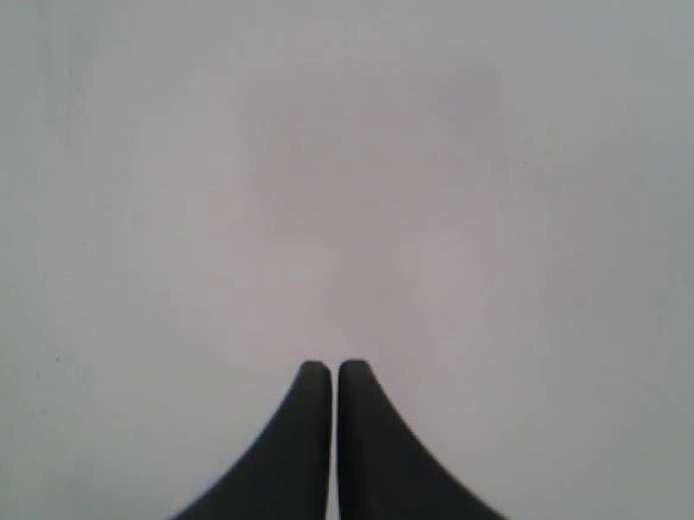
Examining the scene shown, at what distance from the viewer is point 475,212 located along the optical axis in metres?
0.30

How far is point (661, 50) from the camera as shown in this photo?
305mm

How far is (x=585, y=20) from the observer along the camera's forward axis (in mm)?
308

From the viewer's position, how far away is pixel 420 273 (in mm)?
302

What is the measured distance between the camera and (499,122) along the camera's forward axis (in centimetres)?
30.6

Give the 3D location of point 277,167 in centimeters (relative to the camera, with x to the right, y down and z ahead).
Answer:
(-3.7, -4.9, 30.9)

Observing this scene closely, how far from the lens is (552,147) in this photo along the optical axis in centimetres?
30.4

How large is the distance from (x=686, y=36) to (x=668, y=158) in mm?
65

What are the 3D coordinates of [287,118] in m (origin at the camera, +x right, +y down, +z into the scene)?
(-0.031, -0.075, 0.311)

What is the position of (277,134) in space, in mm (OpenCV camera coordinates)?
(-37, -67, 311)

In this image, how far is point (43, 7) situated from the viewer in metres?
0.32

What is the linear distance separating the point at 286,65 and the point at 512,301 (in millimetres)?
171

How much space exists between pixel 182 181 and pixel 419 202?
0.411ft

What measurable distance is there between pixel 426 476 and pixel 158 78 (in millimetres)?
292

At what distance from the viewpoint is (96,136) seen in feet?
1.03

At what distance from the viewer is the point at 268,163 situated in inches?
12.20

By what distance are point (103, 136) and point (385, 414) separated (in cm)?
27.5

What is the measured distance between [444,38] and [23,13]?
231 mm
